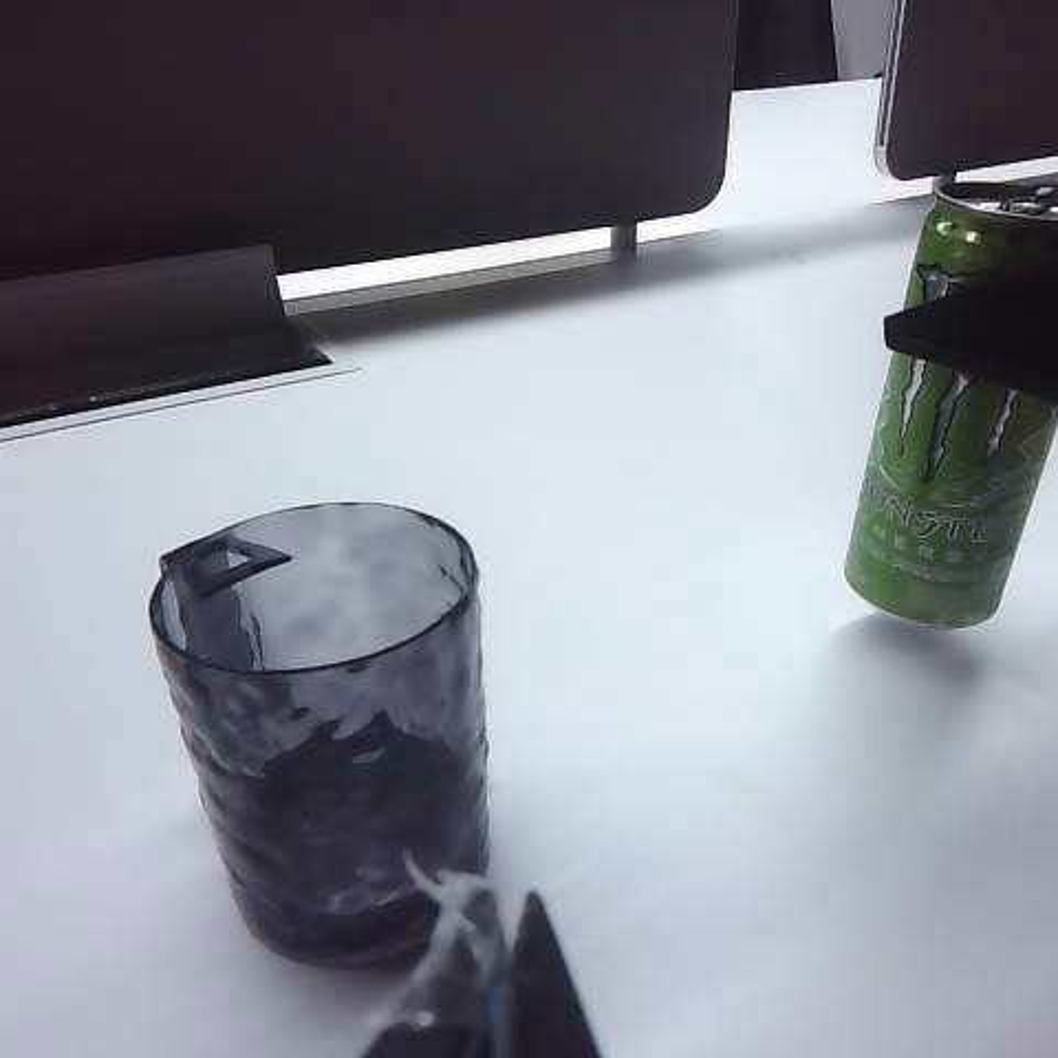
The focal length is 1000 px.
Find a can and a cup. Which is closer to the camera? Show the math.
Can: at (951, 483), depth: about 32.8 cm
Cup: at (327, 728), depth: about 22.1 cm
Depths: 22.1 < 32.8
Closer: cup
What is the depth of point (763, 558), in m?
0.434
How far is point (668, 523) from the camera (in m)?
0.461
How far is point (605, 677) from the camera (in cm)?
36.4
